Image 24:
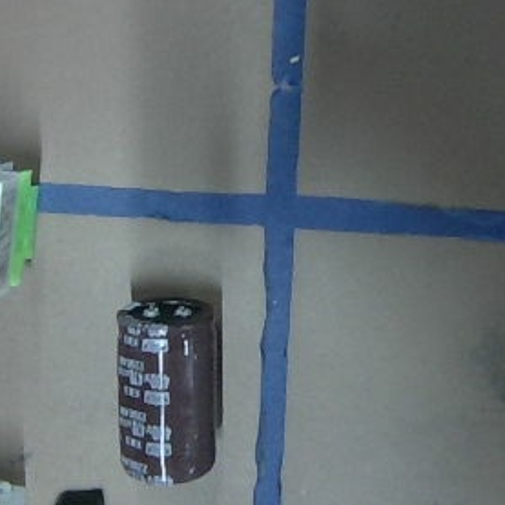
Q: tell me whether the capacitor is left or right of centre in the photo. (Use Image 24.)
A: left
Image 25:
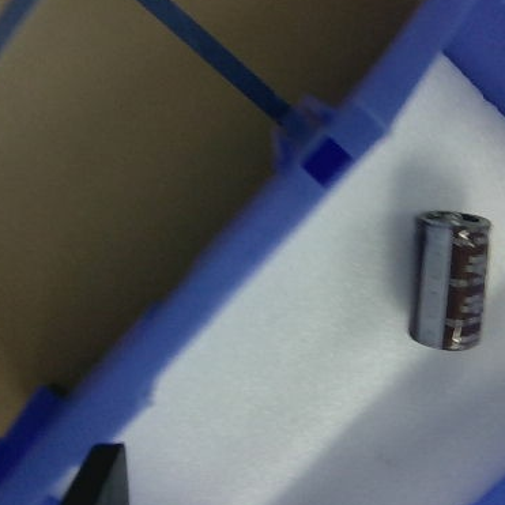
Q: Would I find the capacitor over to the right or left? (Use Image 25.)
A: right
